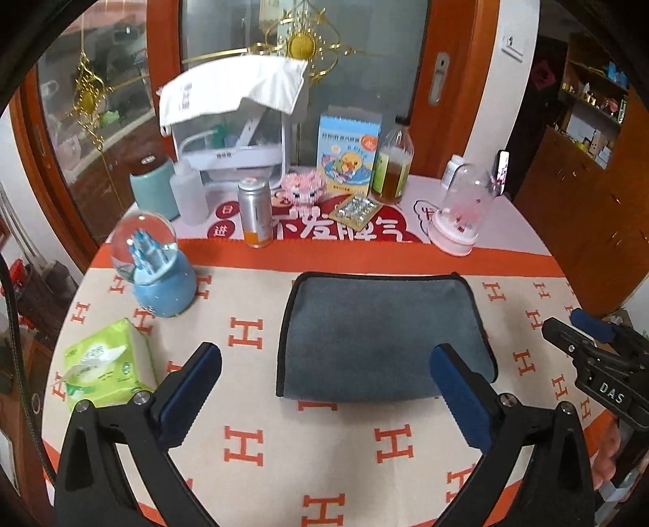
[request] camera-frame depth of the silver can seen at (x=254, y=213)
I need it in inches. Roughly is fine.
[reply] 15
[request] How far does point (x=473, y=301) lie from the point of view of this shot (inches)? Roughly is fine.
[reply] 13
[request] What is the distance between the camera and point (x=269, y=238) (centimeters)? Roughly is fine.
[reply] 42
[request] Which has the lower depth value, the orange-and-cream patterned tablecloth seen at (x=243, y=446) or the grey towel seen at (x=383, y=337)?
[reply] orange-and-cream patterned tablecloth
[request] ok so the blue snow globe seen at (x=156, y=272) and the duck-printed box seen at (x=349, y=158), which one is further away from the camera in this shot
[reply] duck-printed box
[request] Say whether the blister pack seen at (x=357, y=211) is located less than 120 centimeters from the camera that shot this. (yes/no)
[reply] yes
